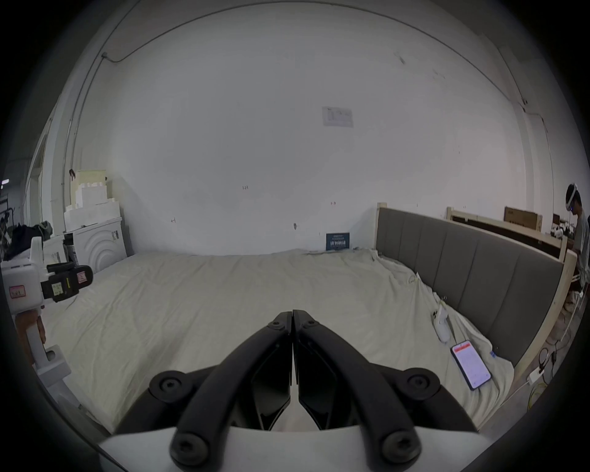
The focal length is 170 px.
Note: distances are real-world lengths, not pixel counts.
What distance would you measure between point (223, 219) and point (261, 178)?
1.327 ft

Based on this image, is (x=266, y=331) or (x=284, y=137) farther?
(x=284, y=137)

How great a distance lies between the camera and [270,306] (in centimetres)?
59.9

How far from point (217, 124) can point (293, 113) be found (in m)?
0.560

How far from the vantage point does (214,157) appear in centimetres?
108.7

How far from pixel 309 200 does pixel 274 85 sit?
0.921 m

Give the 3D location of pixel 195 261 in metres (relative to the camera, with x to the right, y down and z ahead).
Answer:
(-0.658, 0.168, 1.025)

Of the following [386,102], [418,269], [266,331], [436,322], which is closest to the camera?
[266,331]

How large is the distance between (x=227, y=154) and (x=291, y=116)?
1.711ft

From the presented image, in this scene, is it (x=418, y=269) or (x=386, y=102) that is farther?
(x=386, y=102)

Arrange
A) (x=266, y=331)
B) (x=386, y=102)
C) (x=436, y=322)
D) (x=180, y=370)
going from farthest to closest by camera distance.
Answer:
(x=386, y=102)
(x=436, y=322)
(x=180, y=370)
(x=266, y=331)

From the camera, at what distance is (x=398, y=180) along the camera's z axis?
116.3cm

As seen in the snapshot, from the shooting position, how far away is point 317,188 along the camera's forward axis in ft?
3.835

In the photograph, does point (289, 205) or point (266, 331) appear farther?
point (289, 205)

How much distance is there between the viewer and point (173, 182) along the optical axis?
111.2 cm

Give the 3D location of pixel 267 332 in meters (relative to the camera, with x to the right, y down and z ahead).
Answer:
(-0.014, 0.047, 0.077)

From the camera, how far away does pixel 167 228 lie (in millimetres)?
1192

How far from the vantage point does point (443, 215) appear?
123.1 cm

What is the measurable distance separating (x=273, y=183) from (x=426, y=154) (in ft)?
4.291

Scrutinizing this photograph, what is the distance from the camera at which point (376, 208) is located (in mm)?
1210

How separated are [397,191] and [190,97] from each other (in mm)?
1821

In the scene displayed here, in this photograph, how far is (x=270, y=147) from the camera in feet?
3.579

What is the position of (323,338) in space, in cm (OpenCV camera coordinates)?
(1.3, 4.7, 7.1)
